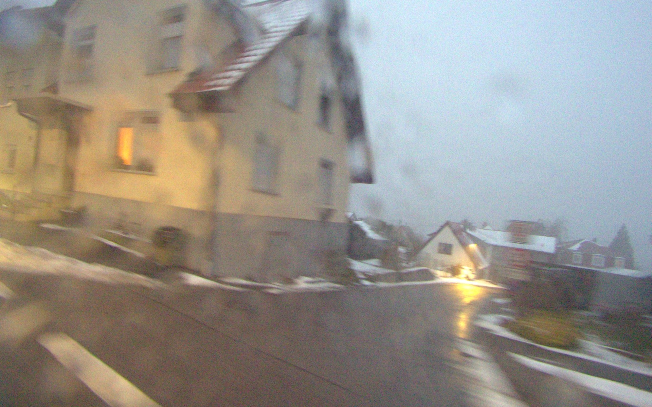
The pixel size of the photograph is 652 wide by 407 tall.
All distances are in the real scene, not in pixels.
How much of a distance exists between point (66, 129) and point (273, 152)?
7.10 m

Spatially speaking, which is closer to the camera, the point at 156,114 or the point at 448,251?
the point at 156,114

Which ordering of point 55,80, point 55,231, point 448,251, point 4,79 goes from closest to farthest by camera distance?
1. point 55,231
2. point 55,80
3. point 4,79
4. point 448,251

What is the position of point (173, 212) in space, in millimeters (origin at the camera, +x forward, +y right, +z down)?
(8550, -3944, -16)

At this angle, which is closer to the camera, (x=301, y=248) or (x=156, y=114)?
(x=156, y=114)

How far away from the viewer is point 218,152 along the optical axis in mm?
8368

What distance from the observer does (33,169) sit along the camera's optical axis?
38.9 ft

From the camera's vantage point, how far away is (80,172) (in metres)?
10.6

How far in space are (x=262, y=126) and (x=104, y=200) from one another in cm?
507

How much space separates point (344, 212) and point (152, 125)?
8.68 metres

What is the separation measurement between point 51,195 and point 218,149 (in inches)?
248

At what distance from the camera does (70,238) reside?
26.3 feet

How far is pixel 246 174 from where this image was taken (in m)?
9.46

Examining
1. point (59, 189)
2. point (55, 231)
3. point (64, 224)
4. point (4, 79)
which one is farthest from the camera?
point (4, 79)

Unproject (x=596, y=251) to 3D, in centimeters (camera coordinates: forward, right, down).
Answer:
(913, 731, 103)

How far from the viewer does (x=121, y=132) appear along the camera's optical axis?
33.4 ft

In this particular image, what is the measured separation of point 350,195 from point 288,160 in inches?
211

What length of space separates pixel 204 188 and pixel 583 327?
11.9m

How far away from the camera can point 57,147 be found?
11288mm

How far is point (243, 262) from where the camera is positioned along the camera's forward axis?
965 cm

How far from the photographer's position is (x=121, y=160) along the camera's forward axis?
9760 mm

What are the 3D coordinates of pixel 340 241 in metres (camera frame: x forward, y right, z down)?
(15.20, 0.60, 1.26)

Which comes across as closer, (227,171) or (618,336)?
(227,171)
